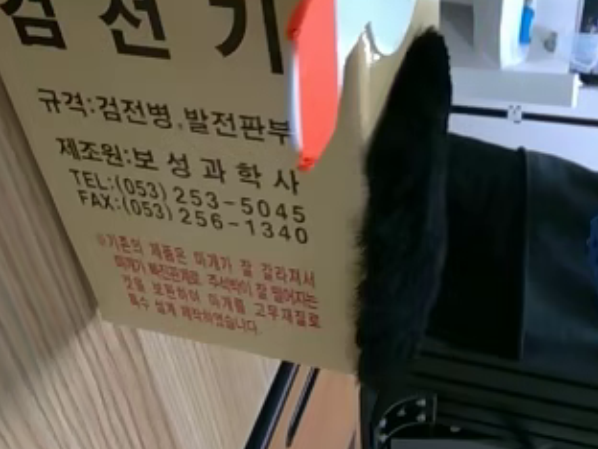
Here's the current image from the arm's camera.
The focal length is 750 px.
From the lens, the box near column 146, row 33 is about 17 cm away.
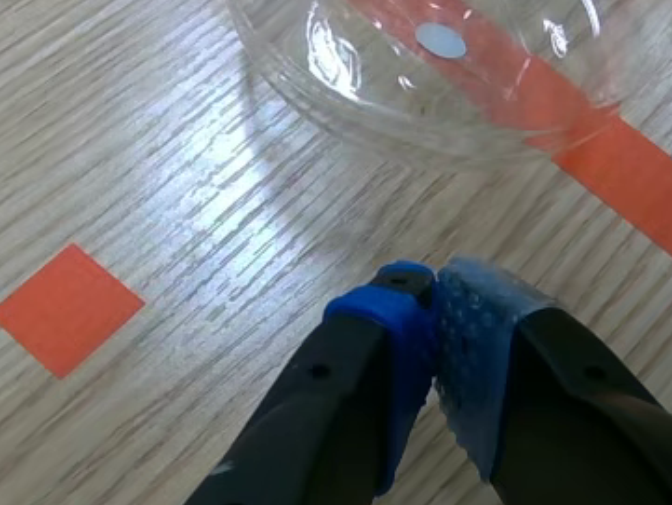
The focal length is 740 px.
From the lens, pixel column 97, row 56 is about 16 cm away.
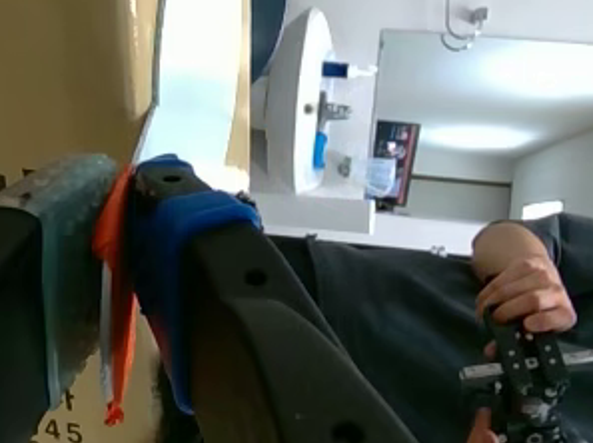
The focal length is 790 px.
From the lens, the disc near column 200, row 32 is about 14 cm away.
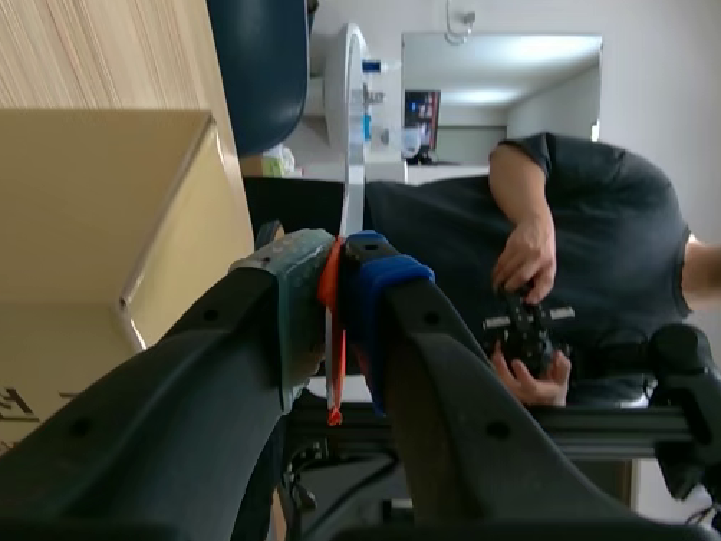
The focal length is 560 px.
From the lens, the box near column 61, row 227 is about 17 cm away.
